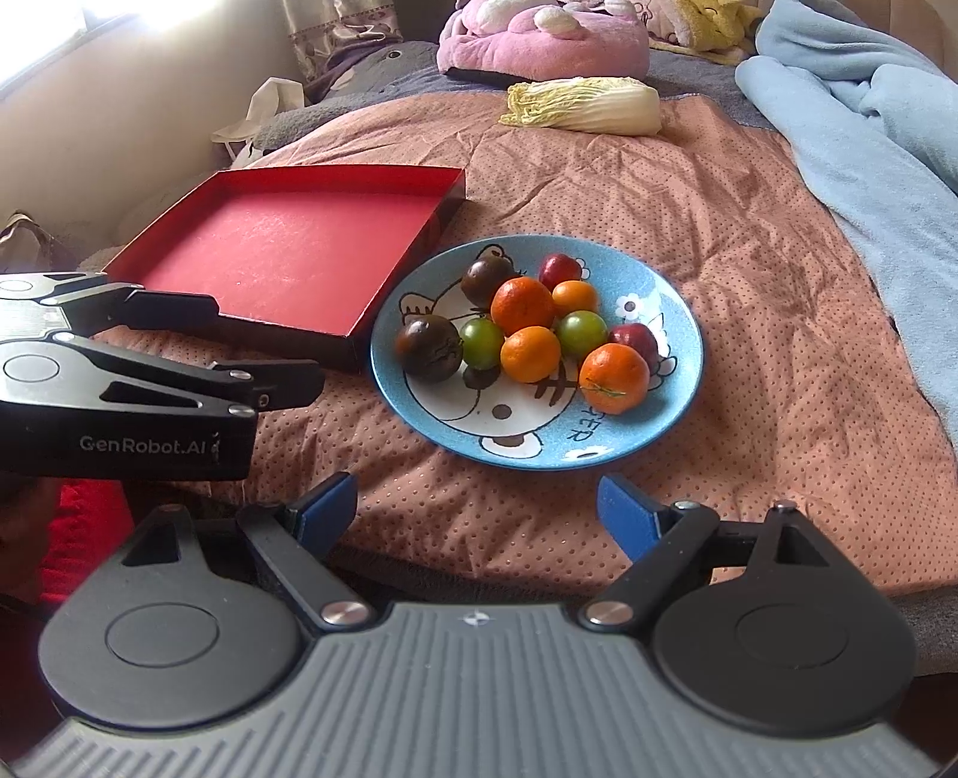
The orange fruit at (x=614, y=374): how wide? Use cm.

3.9

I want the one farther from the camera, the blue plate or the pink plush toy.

pink plush toy

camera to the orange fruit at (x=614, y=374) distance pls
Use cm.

22.9

